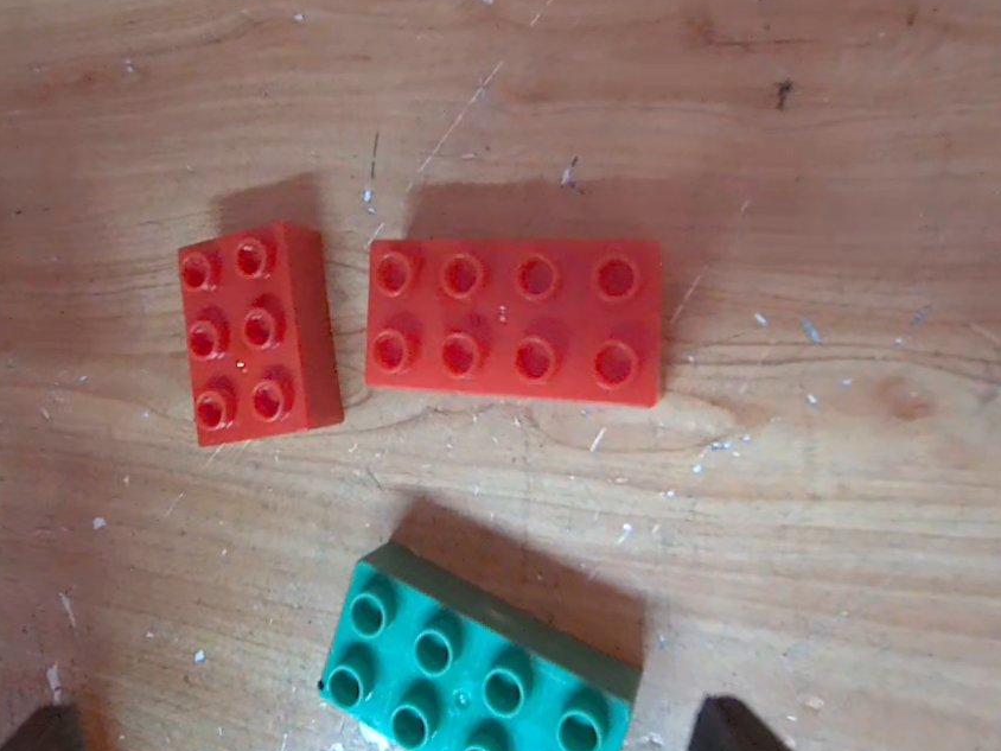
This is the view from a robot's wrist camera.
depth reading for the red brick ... 171mm
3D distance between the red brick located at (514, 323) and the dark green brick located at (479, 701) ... 75mm
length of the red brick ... 63mm
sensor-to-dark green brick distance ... 169mm
